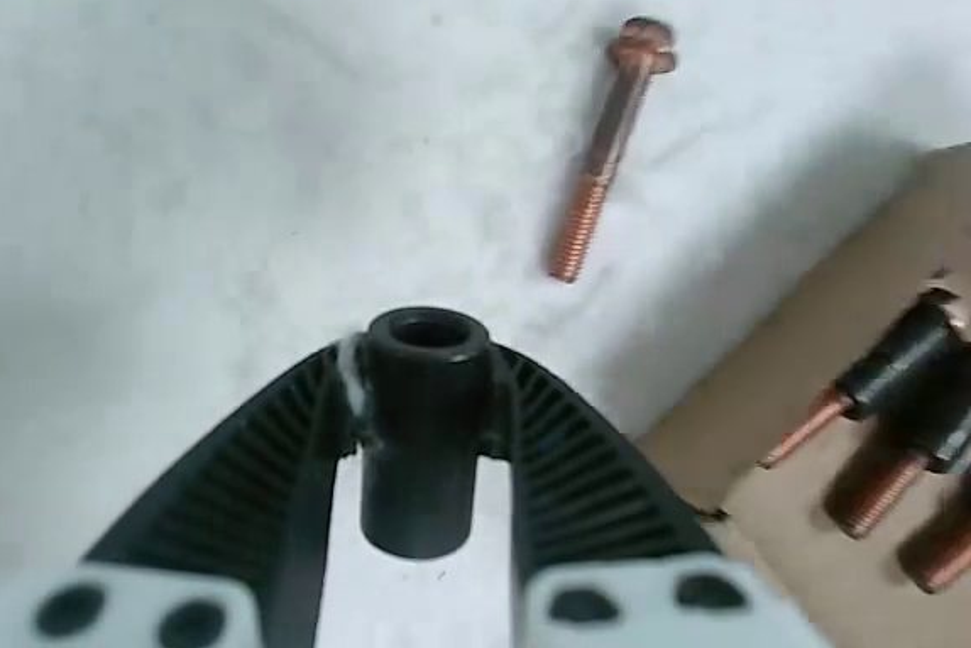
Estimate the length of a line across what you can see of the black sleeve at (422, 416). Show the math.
Physical span ≈ 4.1 cm
Endpoints: (422, 308), (422, 559)
Span in pixels = 559 − 308 = 251 px
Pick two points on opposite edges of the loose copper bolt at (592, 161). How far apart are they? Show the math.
Physical span ≈ 6.9 cm
Endpoints: (545, 265), (658, 20)
Span in pixels = √((658 − 545)² + (265 − 20)²) = 270 px
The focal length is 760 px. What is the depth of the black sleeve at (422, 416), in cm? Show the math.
Depth = focal length × physical span ÷ span in pixels = 760 × 4.1 ÷ 251 = 12.4 cm
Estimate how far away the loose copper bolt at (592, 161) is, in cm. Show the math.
Depth = focal length × physical span ÷ span in pixels = 760 × 6.9 ÷ 270 = 19.4 cm
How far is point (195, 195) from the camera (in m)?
0.18
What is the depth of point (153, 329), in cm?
17.9
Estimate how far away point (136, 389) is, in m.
0.18
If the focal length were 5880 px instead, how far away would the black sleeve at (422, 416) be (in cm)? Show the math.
Depth = focal length × physical span ÷ span in pixels = 5880 × 4.1 ÷ 251 = 96.0 cm
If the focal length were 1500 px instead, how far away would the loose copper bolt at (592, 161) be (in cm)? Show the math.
Depth = focal length × physical span ÷ span in pixels = 1500 × 6.9 ÷ 270 = 38.3 cm
